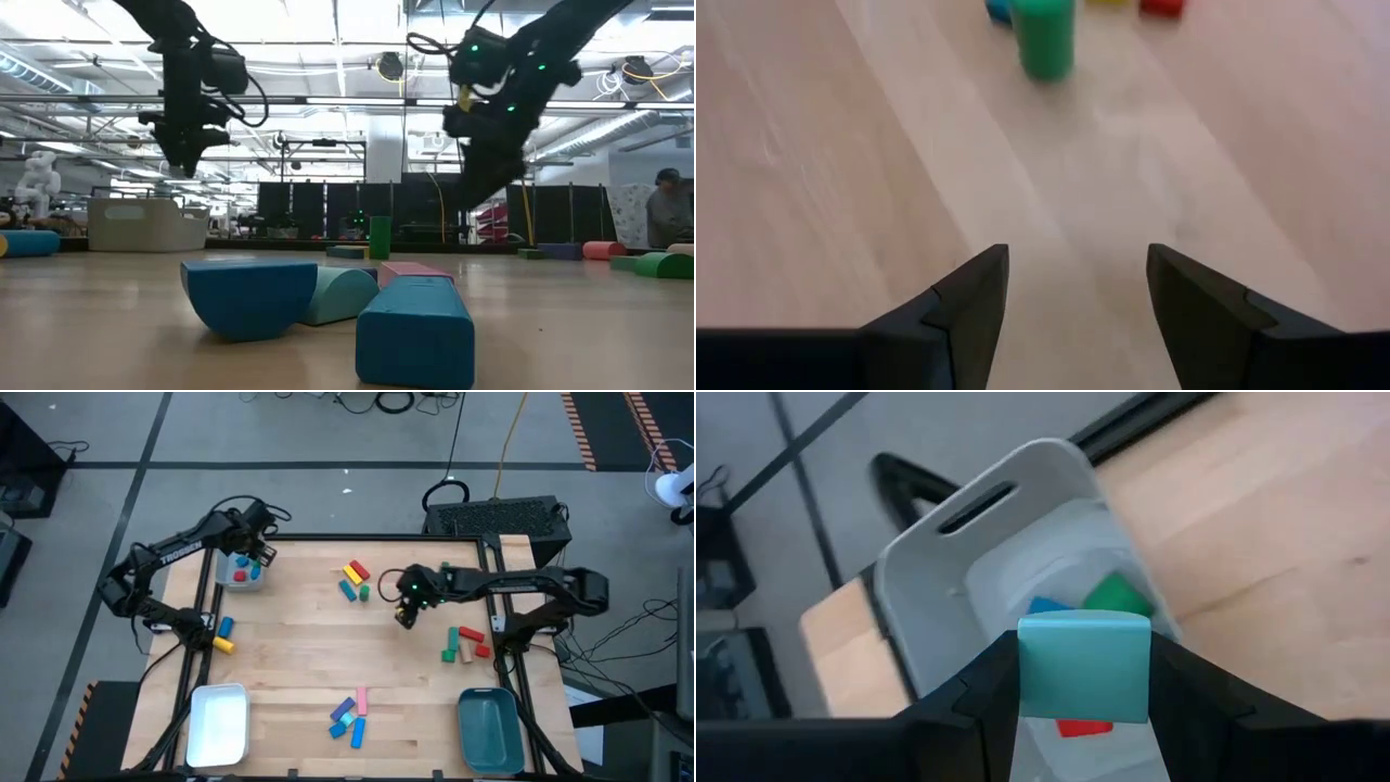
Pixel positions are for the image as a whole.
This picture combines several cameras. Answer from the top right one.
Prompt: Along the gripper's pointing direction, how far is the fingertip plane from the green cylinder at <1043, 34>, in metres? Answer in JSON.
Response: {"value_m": 0.074}

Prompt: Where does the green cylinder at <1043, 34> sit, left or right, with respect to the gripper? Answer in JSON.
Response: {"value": "left"}

